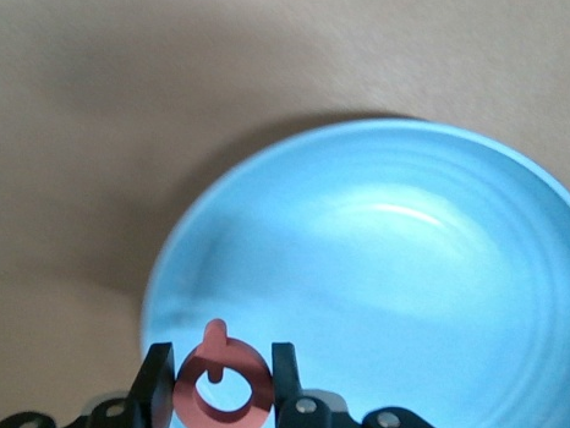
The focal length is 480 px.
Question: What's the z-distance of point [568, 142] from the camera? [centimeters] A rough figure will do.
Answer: 21 centimeters.

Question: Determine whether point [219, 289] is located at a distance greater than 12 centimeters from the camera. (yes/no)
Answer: Yes.

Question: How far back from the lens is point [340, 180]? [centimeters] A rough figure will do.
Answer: 20 centimeters.

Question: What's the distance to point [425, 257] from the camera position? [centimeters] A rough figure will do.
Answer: 22 centimeters.

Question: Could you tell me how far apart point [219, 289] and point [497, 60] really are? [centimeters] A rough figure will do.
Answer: 15 centimeters.

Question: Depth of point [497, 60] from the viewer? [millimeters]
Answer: 197 millimeters.

